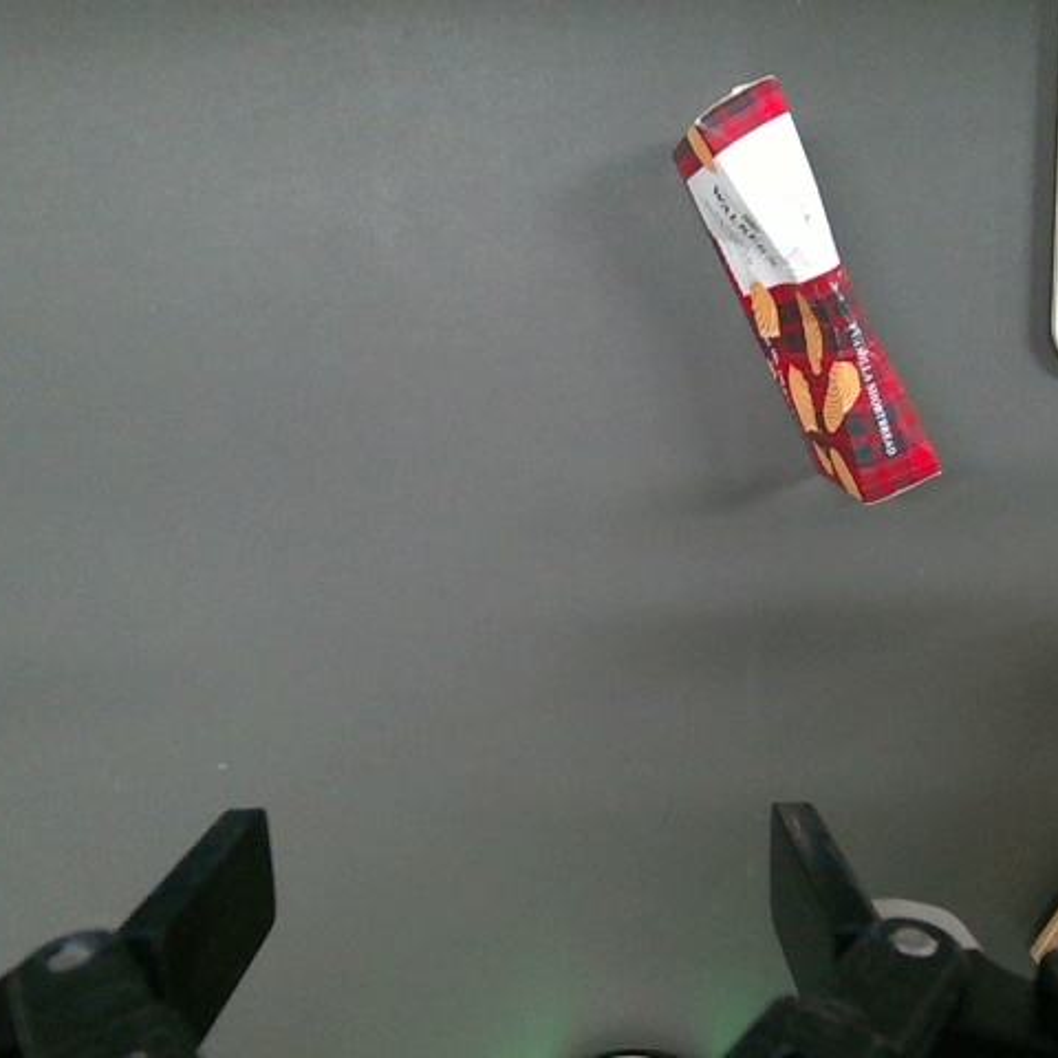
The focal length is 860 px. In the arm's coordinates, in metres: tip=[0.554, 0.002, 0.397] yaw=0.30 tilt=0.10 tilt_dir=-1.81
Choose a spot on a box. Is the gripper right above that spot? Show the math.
Box: pixel (812, 287)
Going straight down, the gripper lands at: (585, 469)
Gap right in the picture: about 0.113 m
Gap up in the picture: about 0.107 m
Picture right, in the arm's axes = (cos(yaw), sin(yaw)) = (cos(0.30), sin(0.30)) = (0.955, 0.296)
Picture up, in the arm's axes = (-sin(yaw), cos(yaw)) = (-0.296, 0.955)
Move = gap right * picture right + gap up * picture up = 0.113 * (0.955, 0.296) + 0.107 * (-0.296, 0.955) = (0.076, 0.136) m
Target = tip + move = (0.554, 0.002) + (0.076, 0.136) = (0.630, 0.138) m
Distance to move = sqrt(0.076^2 + 0.136^2) = 0.156 m
Lined up (within 0.02 m)? 0.156 >= 0.02, so no
